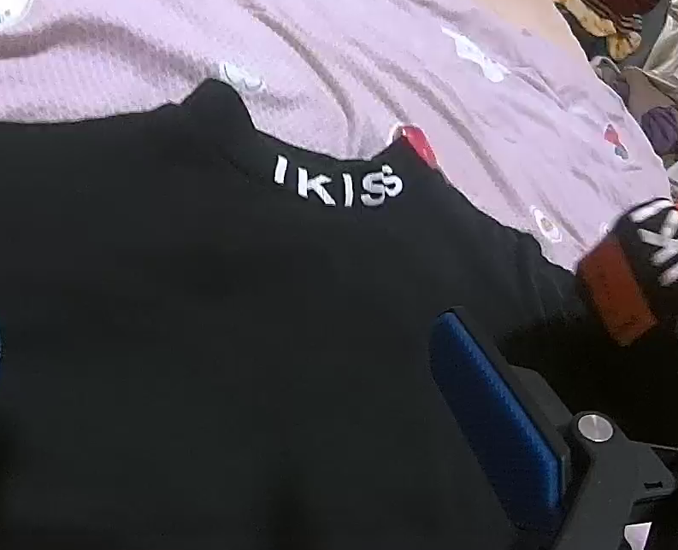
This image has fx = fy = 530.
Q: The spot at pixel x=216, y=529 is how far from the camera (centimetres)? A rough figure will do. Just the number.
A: 16
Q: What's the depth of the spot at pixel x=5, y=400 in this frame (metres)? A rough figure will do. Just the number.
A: 0.14
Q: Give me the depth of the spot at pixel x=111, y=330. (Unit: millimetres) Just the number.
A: 173
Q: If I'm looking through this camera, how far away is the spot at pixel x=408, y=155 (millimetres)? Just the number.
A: 321
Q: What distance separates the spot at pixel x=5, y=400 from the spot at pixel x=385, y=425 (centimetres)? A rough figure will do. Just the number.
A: 15
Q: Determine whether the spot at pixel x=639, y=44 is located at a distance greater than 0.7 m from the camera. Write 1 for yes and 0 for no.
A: 1
